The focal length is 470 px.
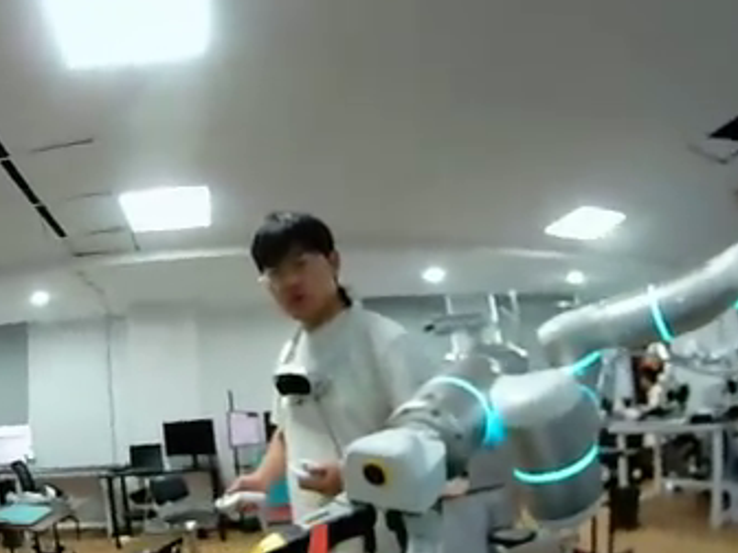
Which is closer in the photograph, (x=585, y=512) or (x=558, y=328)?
(x=585, y=512)

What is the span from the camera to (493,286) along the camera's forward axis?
549.6 cm

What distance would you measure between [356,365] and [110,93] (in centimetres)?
178.0

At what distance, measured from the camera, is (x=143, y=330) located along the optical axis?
467.7cm

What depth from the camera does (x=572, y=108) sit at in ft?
8.132

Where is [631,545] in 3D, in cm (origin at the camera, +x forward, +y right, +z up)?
(240.3, 185.8, -169.3)

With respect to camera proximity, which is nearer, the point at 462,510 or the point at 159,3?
the point at 159,3

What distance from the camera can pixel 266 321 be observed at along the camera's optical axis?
5.151m

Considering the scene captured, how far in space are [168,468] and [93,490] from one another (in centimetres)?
100.0

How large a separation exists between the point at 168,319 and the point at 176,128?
3121 mm

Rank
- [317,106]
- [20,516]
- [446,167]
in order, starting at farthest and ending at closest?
[446,167], [317,106], [20,516]

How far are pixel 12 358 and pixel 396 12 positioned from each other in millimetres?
5261

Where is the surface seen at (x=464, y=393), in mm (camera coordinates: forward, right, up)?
(498, 108, -127)

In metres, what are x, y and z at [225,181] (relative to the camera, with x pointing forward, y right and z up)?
(2.862, -0.902, 0.639)

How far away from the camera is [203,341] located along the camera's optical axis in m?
4.859

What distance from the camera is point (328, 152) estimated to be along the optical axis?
9.063 ft

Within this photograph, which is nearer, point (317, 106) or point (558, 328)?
point (558, 328)

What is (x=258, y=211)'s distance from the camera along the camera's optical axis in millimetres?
3401

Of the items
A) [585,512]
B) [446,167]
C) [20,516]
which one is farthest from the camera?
[446,167]

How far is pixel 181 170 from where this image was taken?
260.4 cm

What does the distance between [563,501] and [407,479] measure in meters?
0.202

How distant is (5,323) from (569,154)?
587.7cm

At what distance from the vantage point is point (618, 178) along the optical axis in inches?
133.34
